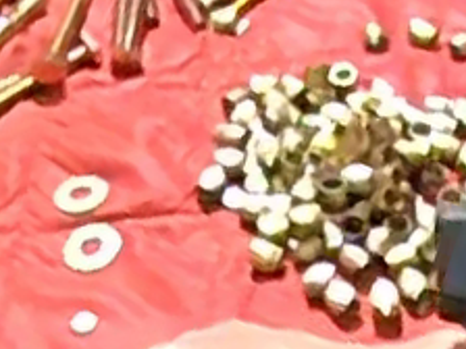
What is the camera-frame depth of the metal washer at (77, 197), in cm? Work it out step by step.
Edge pixels: (52, 195), (108, 195)
Physical size across the line of sight ≈ 2.5 cm
Size in pixels = 108 - 52 = 56 px
Focal length ≈ 1210 px
Depth = focal length × physical size / size in pixels = 1210 × 2.5 / 56 = 54.0 cm
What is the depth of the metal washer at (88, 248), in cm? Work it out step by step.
Edge pixels: (62, 248), (122, 248)
Physical size across the line of sight ≈ 2.6 cm
Size in pixels = 122 - 62 = 60 px
Depth = focal length × physical size / size in pixels = 1210 × 2.6 / 60 = 52.4 cm
